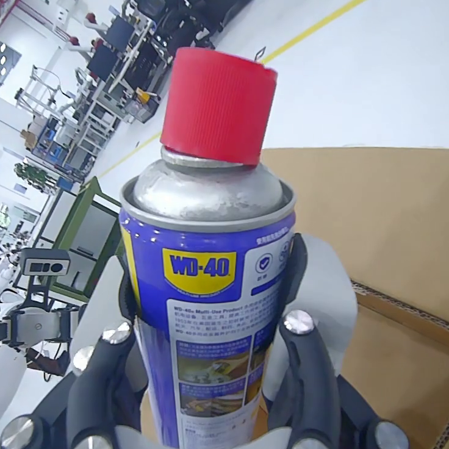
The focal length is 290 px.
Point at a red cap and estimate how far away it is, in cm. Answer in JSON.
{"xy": [221, 96], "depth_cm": 7.9}
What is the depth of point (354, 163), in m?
0.266
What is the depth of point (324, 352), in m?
0.075
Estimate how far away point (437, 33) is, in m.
1.230
